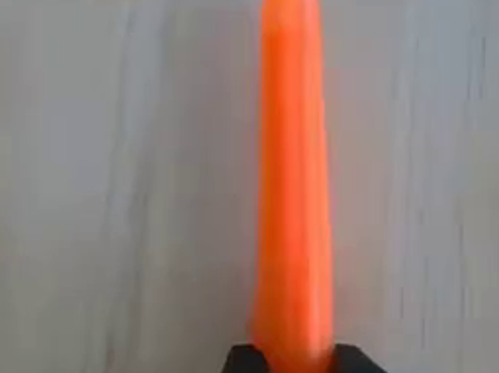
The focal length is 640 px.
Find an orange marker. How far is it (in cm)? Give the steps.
Position in the image: (294, 342)
Edges: (259, 233), (329, 233)
Apparent span = 329 − 259 = 70 px
Actual span ≈ 1.0 cm
Depth = focal length × actual span / apparent span = 640 × 1.0 / 70 = 9.1 cm
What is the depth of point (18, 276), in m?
0.094
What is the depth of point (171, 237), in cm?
9.5
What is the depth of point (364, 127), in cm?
9.6
